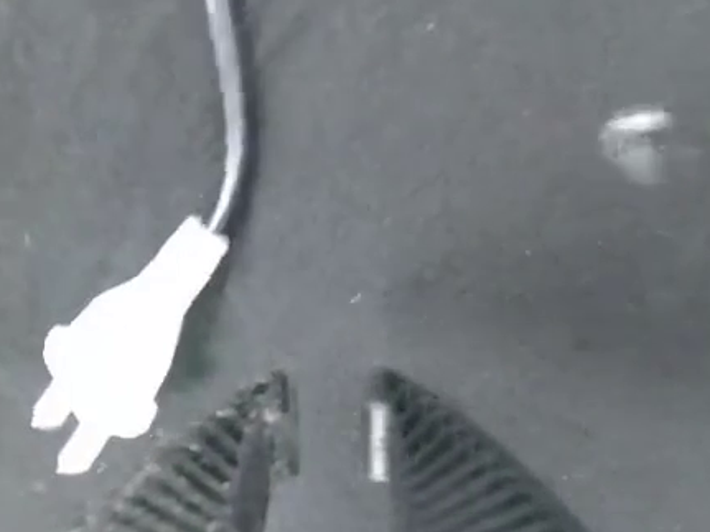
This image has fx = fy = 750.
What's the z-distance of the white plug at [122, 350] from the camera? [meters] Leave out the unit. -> 0.146
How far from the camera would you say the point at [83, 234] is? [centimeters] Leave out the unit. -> 13.5
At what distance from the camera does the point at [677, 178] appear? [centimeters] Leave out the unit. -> 12.6
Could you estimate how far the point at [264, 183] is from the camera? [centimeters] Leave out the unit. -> 12.9
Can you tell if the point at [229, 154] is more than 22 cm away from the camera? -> no
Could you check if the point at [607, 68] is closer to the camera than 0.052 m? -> no
